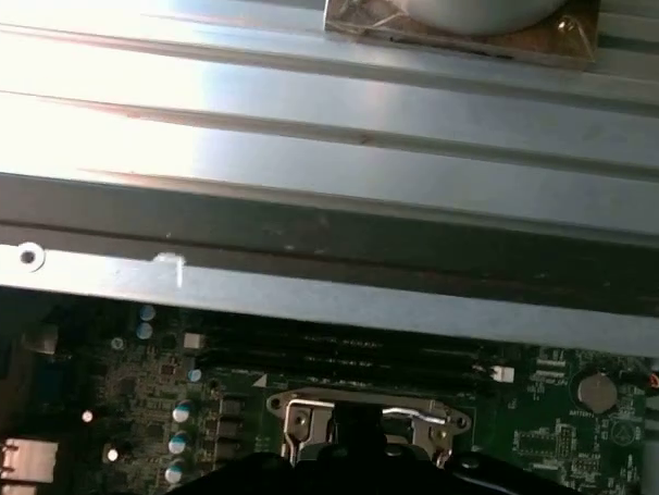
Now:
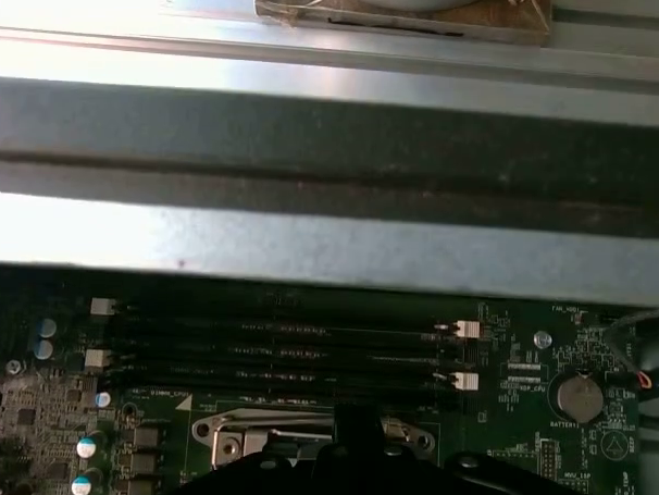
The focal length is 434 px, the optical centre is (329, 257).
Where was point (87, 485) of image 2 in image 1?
[181, 444]
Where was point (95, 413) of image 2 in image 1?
[184, 385]
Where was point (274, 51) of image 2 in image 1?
[339, 67]
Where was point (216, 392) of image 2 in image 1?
[288, 372]
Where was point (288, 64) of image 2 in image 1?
[352, 80]
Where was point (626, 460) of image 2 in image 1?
[632, 446]
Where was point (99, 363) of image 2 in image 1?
[196, 346]
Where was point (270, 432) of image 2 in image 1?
[334, 408]
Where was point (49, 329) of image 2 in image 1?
[149, 313]
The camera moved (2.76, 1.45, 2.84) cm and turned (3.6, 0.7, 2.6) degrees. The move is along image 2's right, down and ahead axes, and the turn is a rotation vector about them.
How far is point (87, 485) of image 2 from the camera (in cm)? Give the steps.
Same point in image 1: (181, 444)
Lens distortion: small
With the camera's turn undone = (181, 444) rotated by (-3.6, -0.7, -2.6) degrees = (180, 485)
Parallax in x = 180 - 87 = 93 px
Pixels from centre = 180 - 329 = -149 px
Depth = (focal length * move right - pixels from centre * move ahead) / parallax = (434 * 2.76 - (-149) * 2.84) / 93 = (1197.84 - (-423.16)) / 93 = 1621 / 93 = 17.4 cm
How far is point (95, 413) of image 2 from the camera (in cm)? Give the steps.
Same point in image 1: (184, 385)
Lens distortion: small
With the camera's turn undone = (184, 385) rotated by (-3.6, -0.7, -2.6) degrees = (182, 423)
Parallax in x = 182 - 95 = 87 px
Pixels from centre = 182 - 329 = -147 px
Depth = (focal length * move right - pixels from centre * move ahead) / parallax = (434 * 2.76 - (-147) * 2.84) / 87 = (1197.84 - (-417.48)) / 87 = 1615.32 / 87 = 18.6 cm
